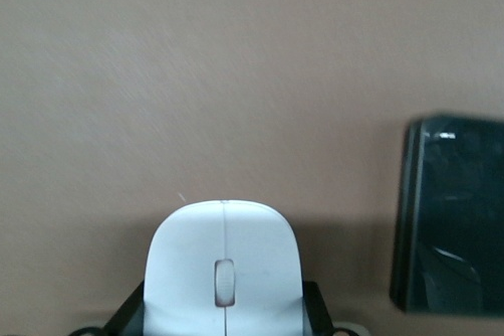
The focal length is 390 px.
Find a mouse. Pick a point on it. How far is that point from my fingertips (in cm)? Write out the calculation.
Where the fingertips would meet: at (227, 300), depth ~ 16.4 cm
Mouse: at (223, 327), depth ~ 13.7 cm
Ahead = object depth - fingertip depth = 13.7 - 16.4 = -2.7 cm
Right of the fingertips ~ 0.0 cm
Down from the fingertips ~ -0.1 cm
Straight-line distance = sqrt(ahead**2 + right**2 + down**2) = sqrt((-2.7)**2 + 0.0**2 + (-0.1)**2) = 2.7 cm
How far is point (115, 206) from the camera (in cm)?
16.3
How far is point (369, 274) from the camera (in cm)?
17.2
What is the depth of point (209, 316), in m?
0.138
